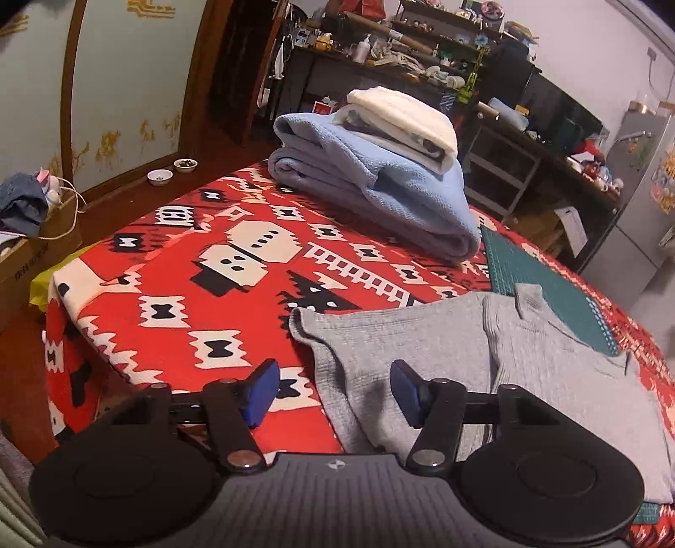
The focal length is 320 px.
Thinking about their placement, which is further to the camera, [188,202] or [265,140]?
[265,140]

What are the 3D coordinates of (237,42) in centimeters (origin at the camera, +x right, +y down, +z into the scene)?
(-70.2, -176.8, 158.8)

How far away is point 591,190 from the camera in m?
1.22

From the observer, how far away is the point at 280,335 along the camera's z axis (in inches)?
7.64

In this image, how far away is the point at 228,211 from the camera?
275 mm

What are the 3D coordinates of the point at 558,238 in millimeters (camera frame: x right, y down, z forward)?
(1272, -319, 1458)

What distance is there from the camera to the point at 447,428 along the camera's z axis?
7.2cm

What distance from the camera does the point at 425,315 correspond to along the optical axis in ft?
0.82

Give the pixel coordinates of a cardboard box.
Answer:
(25, 261)

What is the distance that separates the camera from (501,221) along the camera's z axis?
1821 mm

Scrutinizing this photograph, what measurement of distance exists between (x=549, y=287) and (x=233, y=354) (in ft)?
1.52

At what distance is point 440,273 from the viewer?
1.043 ft

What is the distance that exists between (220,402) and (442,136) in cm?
35.0

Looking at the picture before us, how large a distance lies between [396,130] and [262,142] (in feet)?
6.21

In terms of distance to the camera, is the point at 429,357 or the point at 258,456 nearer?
the point at 258,456

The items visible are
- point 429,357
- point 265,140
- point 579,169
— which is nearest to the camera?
point 429,357

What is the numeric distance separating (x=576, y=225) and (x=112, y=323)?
1.96 meters

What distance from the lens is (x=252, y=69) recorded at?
1.50 m
